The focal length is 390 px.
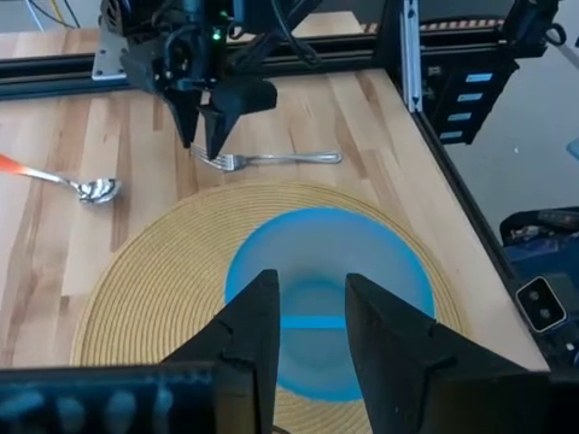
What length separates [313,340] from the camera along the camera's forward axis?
36.2cm

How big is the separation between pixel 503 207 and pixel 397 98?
3.749 ft

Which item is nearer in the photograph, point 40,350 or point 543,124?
point 40,350

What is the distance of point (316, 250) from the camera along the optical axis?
387mm

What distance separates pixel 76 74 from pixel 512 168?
163.2cm

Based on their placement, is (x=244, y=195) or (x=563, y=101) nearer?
(x=244, y=195)

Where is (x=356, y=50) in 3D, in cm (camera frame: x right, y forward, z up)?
(10.8, 63.4, 27.0)

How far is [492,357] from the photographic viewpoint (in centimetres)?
6.3

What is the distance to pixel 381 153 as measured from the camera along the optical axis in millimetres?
514

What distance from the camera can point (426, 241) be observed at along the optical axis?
43.7 centimetres

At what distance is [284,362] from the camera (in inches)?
13.41

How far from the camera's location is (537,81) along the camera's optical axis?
199.7cm

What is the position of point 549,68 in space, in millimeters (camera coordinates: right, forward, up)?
(1367, 2073, 784)

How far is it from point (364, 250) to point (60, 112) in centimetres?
45.4

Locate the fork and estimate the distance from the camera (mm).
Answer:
(272,157), 498 mm

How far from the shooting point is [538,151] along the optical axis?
1699 mm

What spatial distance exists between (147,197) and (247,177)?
12.0cm

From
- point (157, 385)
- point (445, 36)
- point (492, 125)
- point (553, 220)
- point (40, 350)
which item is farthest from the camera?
point (492, 125)
